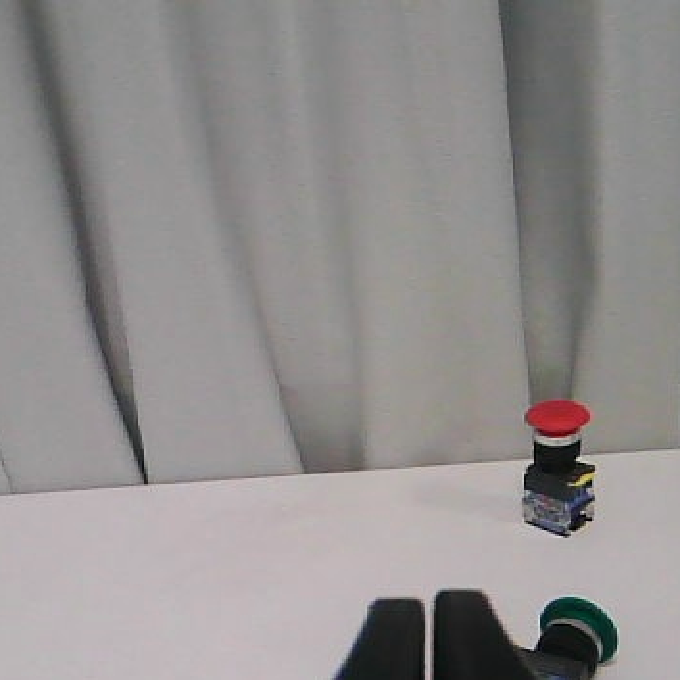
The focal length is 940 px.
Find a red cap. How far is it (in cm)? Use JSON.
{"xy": [556, 417], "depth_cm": 55.3}
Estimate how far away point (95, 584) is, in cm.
56.3
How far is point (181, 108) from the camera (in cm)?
56.7
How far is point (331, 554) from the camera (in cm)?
57.2
